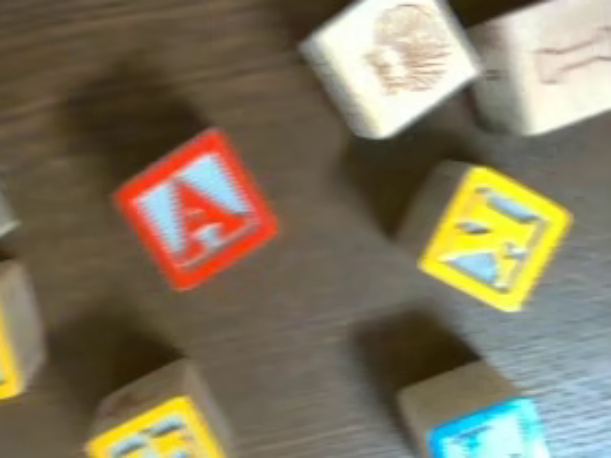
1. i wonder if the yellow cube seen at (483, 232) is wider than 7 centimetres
no
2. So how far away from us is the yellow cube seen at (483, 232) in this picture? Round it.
18 centimetres
